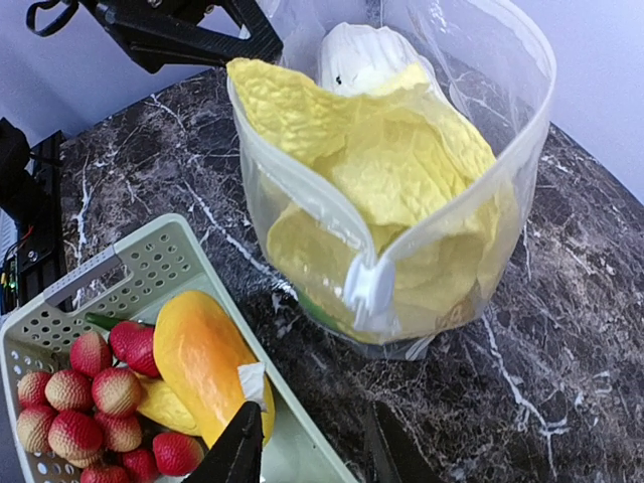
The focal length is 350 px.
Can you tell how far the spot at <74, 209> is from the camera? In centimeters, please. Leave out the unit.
38.9

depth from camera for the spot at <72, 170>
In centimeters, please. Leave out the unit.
43.5

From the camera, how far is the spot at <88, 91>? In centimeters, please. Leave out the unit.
48.9

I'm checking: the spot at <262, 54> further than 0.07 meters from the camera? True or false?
True.

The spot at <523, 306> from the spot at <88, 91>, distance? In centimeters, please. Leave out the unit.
72.3

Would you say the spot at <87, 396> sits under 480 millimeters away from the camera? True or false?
True.

